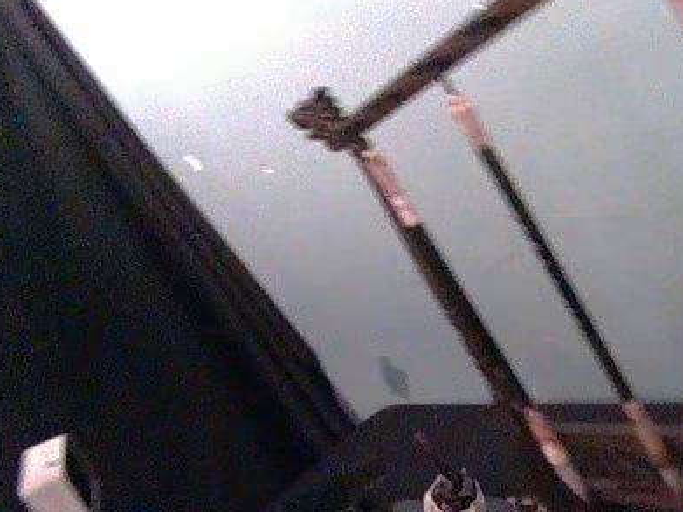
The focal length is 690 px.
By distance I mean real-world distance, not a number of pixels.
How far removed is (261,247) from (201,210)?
0.145m

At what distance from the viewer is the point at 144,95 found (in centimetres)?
103.7

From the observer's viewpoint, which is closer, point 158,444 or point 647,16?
point 647,16

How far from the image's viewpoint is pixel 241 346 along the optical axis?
1.111 metres

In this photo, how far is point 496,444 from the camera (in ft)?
2.279

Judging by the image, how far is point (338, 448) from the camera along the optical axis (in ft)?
3.268

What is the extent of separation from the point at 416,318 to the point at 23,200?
1.947 ft

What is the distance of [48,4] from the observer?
1110 millimetres

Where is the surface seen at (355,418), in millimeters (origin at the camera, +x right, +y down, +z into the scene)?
(25, 274, 1149)

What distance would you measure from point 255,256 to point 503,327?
48.0 cm

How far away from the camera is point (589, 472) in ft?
1.392

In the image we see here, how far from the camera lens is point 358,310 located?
924 mm

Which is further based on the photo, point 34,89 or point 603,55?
point 34,89

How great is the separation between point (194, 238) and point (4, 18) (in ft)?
1.382

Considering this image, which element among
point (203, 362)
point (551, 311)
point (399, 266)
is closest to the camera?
point (551, 311)

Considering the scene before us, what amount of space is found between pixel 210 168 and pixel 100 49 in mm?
244

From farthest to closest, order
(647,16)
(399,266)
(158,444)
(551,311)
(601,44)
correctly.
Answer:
(158,444) > (399,266) > (551,311) > (601,44) > (647,16)

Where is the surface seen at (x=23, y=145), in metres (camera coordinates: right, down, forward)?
(-0.452, -0.156, 1.053)

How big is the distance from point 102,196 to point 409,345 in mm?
532

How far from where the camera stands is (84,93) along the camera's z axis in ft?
3.638

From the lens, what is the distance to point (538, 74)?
499 mm

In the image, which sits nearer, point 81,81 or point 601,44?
point 601,44

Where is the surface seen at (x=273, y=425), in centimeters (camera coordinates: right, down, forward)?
(-10.8, 27.4, 111.2)
